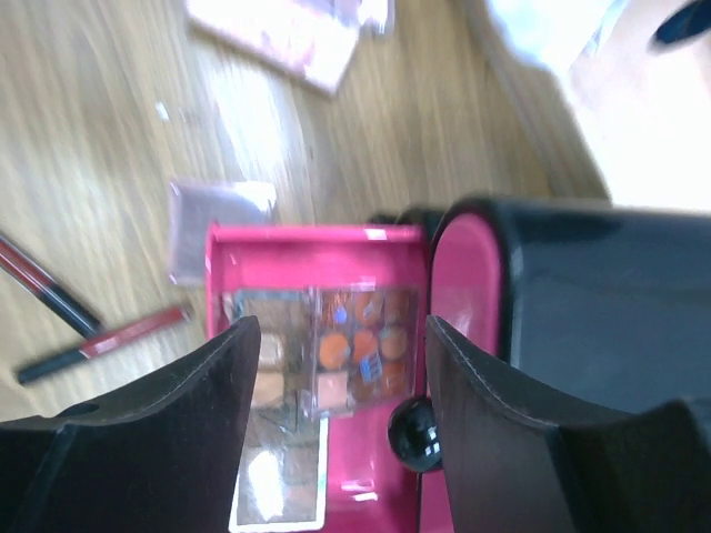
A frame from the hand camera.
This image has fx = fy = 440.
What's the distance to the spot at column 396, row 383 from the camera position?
245 millimetres from the camera.
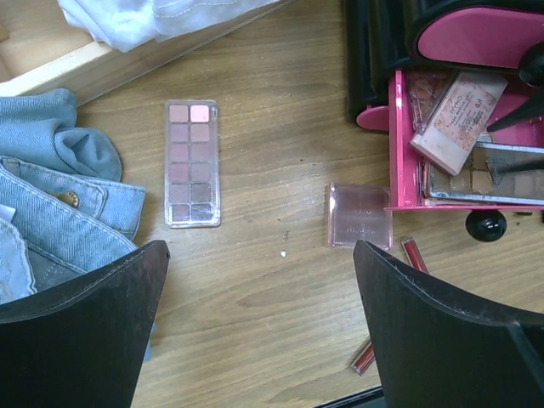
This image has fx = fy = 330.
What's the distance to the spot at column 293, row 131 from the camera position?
360 millimetres from the camera.
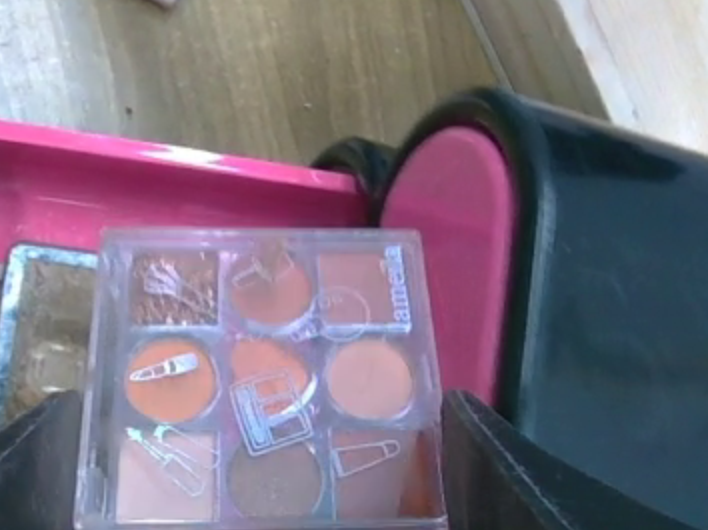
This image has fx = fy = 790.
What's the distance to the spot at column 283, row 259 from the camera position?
152 millimetres from the camera.
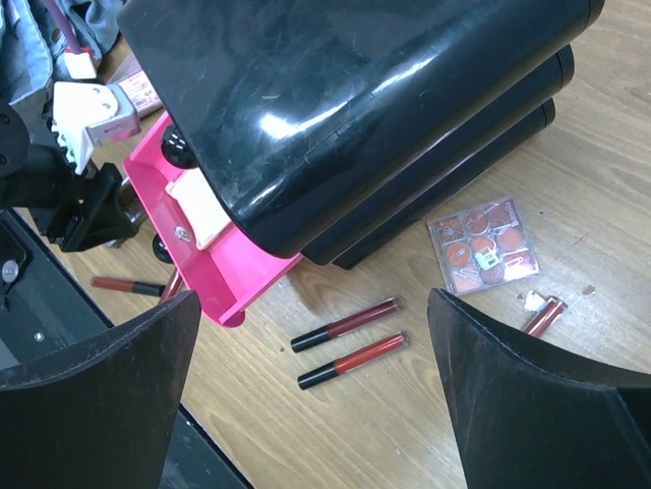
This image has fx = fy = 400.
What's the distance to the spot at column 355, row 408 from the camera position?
345 millimetres from the camera.
